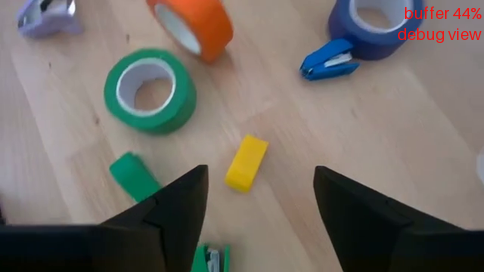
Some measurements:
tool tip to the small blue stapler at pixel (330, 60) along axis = 9.2 centimetres.
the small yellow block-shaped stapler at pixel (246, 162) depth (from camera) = 16.3 centimetres.
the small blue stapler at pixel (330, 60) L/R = Right.
